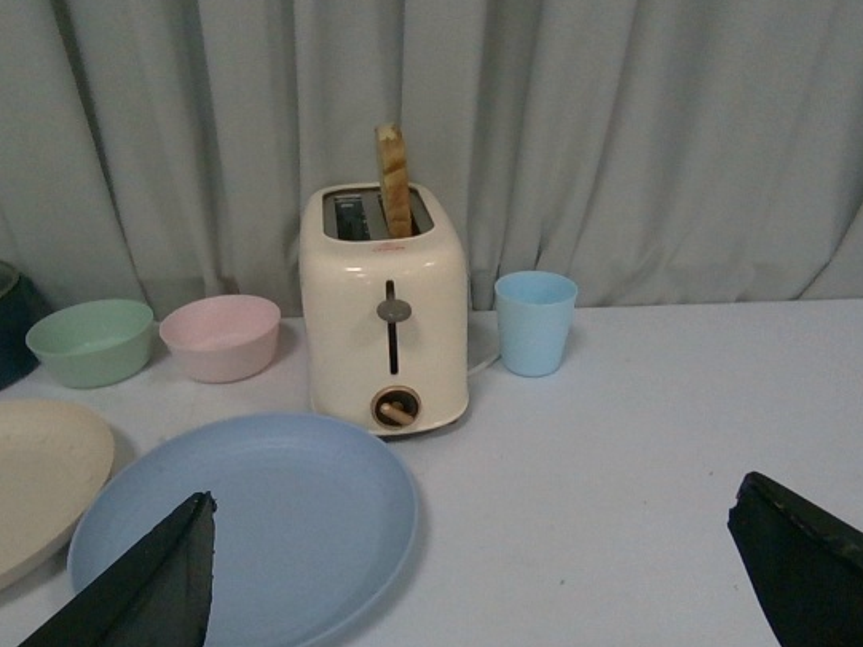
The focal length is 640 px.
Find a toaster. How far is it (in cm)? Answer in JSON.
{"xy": [386, 301], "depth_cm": 45.6}
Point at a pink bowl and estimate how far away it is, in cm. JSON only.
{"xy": [241, 325], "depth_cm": 68.2}
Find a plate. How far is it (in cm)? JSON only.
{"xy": [316, 501], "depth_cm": 46.9}
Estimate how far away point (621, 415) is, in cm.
56.0
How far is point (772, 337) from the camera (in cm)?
66.8
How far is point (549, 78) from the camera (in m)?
0.567
